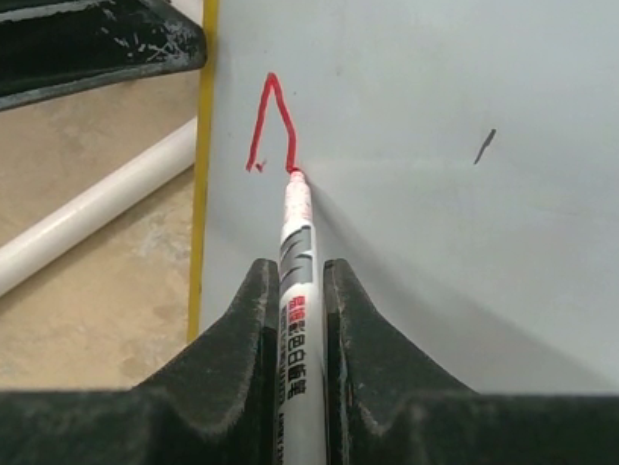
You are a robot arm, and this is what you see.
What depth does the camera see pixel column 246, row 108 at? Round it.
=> around 21 cm
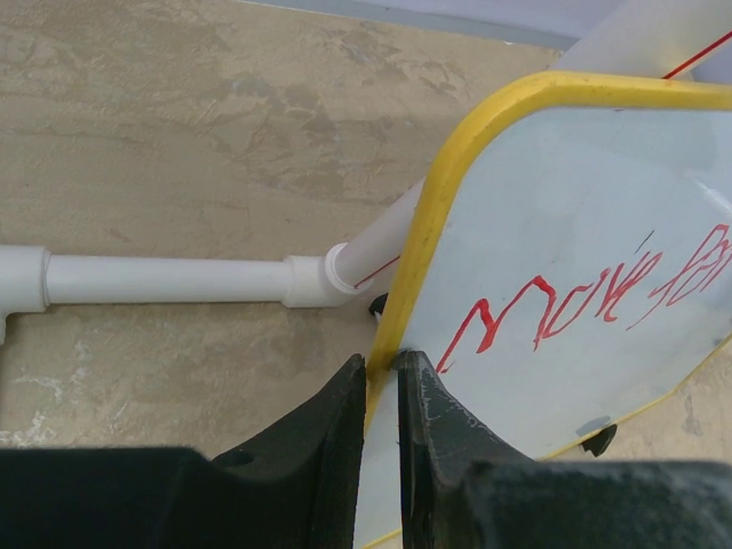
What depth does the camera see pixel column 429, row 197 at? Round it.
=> around 11 cm
